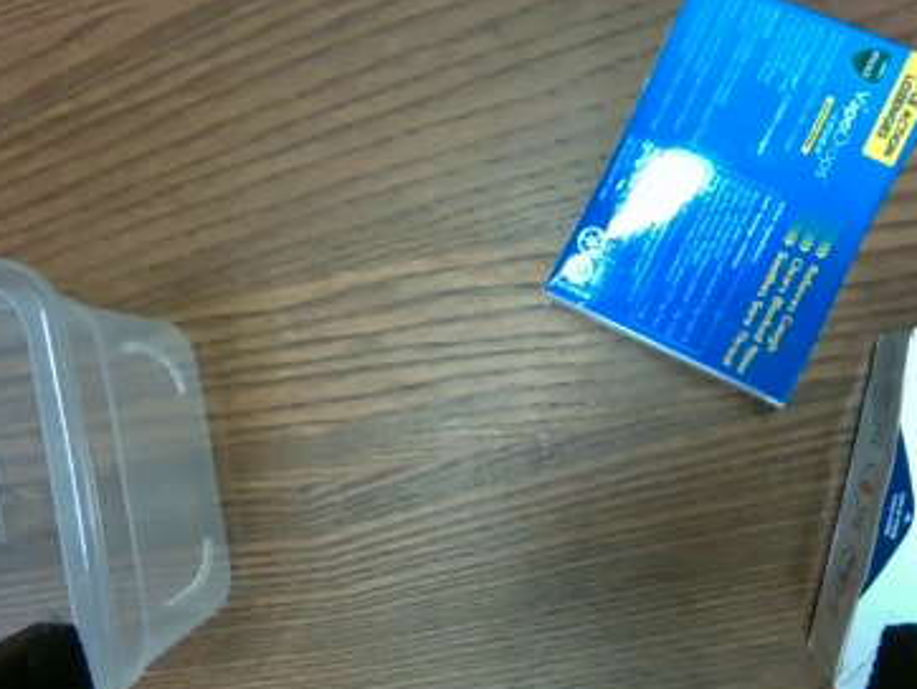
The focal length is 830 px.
[request] In this wrist photo, which way must the blue box at (786, 105) be shifted sideways to sit at the horizontal centre?
[reply] left
[request] Should the gripper be moved down or up in the picture so that it moves away from the blue box at (786, 105)?
[reply] down
